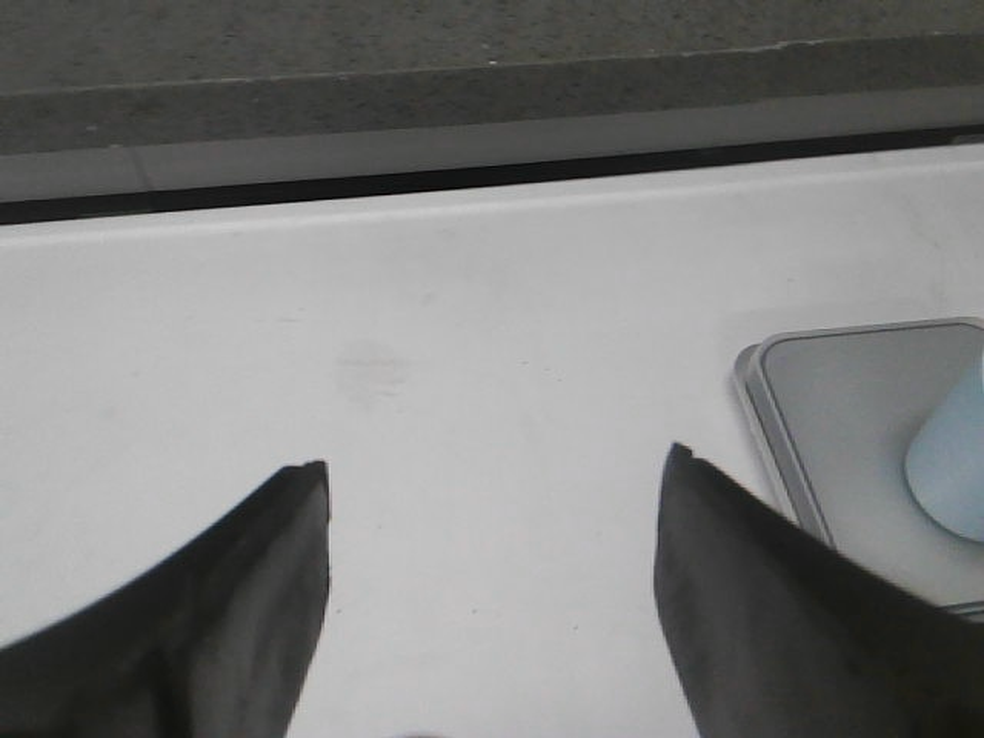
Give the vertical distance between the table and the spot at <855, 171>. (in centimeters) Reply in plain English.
The spot at <855, 171> is 0.0 cm above the table.
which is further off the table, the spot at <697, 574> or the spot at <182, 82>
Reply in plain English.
Of the spot at <697, 574> and the spot at <182, 82>, the spot at <697, 574> is higher.
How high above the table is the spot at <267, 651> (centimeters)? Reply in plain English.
Measured up from the table, the spot at <267, 651> is at 25.8 cm.
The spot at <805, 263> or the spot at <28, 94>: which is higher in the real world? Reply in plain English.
Of the spot at <805, 263> and the spot at <28, 94>, the spot at <28, 94> is higher.
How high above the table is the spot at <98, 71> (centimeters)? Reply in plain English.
Measured up from the table, the spot at <98, 71> is at 9.5 cm.
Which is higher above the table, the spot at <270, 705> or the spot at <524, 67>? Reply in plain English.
The one that's higher is the spot at <270, 705>.
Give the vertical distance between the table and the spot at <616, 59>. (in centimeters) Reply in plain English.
Relative to the table, the height of the spot at <616, 59> is 9.4 cm.
